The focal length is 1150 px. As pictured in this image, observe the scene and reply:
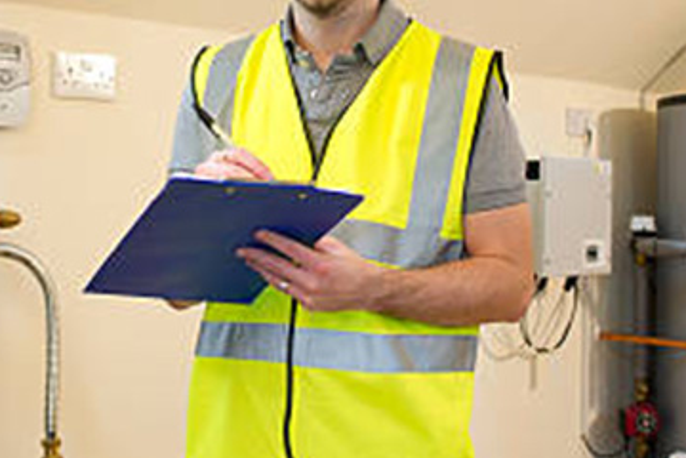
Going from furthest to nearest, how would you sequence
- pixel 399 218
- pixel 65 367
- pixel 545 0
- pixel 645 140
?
pixel 645 140 > pixel 545 0 > pixel 65 367 > pixel 399 218

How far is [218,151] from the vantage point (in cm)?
161

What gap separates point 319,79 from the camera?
162cm

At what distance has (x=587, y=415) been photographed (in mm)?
4316

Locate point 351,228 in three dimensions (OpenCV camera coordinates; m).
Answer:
(0.01, 0.00, 1.53)

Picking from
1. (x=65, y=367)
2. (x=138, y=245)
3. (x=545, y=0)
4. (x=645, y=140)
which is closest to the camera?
(x=138, y=245)

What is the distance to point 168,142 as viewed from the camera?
266 cm

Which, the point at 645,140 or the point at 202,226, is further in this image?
the point at 645,140

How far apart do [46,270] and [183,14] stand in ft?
2.38

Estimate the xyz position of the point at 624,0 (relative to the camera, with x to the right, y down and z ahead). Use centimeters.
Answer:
(97, -79, 397)

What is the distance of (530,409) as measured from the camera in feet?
13.1

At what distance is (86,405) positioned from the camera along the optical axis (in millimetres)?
2534

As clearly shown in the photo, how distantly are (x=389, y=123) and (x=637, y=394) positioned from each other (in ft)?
10.2

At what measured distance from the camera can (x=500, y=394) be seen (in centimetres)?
384

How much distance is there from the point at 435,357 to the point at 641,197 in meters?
3.28

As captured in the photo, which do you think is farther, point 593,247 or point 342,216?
point 593,247

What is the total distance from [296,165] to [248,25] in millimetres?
1366

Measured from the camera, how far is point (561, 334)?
4140 millimetres

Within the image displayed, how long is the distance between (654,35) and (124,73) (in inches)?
95.9

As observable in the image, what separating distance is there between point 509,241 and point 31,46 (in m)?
1.27

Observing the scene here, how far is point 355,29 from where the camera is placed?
1618 millimetres

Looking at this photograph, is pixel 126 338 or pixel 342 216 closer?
pixel 342 216

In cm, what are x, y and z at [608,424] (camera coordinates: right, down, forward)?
(100, 74, 444)
